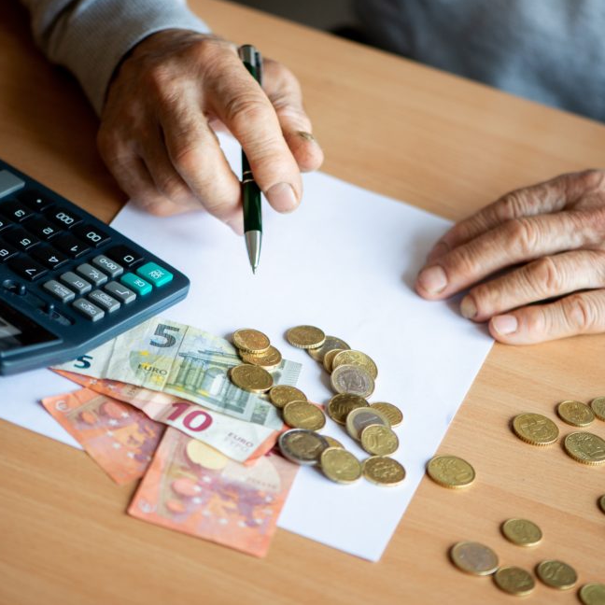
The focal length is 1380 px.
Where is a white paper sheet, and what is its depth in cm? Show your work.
Location: (330, 293)
Edge pixels: (117, 224), (469, 381)
Apparent size = √((469 − 117)² + (381 − 224)²) = 385 px
True size ≈ 20.9 cm
Depth = focal length × true size ÷ apparent size = 1380 × 20.9 ÷ 385 = 74.9 cm
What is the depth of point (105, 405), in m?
0.67
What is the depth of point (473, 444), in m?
0.69
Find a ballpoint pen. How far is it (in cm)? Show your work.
Location: (247, 174)
Edge pixels: (247, 44), (253, 274)
Apparent size = √((253 − 247)² + (274 − 44)²) = 230 px
True size ≈ 12.4 cm
Depth = focal length × true size ÷ apparent size = 1380 × 12.4 ÷ 230 = 74.4 cm
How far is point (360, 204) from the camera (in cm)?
82.7
